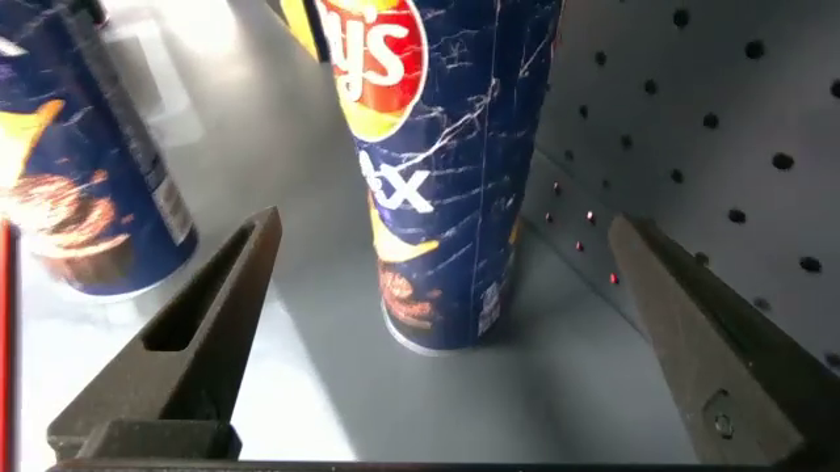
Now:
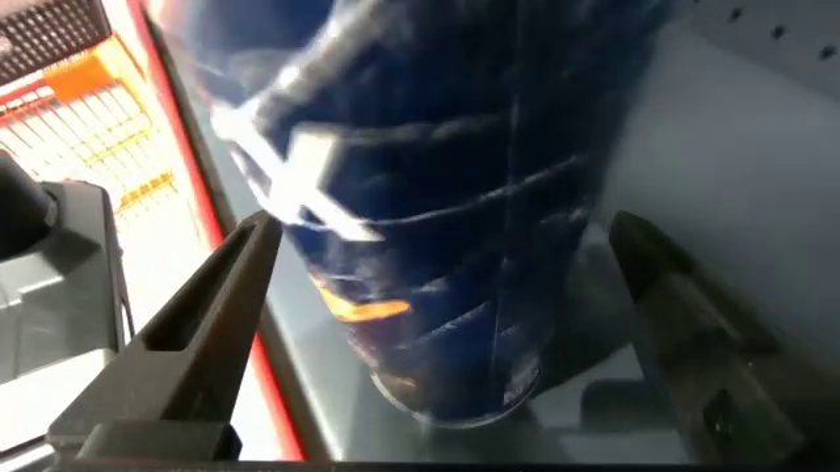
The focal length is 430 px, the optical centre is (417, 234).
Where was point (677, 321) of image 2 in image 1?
on the gripper
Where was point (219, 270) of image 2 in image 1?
on the gripper
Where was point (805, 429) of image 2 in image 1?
on the gripper
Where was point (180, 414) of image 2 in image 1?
on the gripper
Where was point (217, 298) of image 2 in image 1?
on the gripper
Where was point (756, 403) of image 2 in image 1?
on the gripper
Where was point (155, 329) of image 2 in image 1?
on the gripper
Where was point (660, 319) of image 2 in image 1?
on the gripper
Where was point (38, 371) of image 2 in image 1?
out of view
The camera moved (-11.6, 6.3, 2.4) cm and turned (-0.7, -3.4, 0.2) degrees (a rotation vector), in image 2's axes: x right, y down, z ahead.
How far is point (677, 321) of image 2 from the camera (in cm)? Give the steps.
In image 1: it moves with the camera, so can't triangulate
Estimated depth ≈ 9.0 cm
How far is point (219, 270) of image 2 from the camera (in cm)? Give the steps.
In image 1: it moves with the camera, so can't triangulate
Estimated depth ≈ 9.6 cm
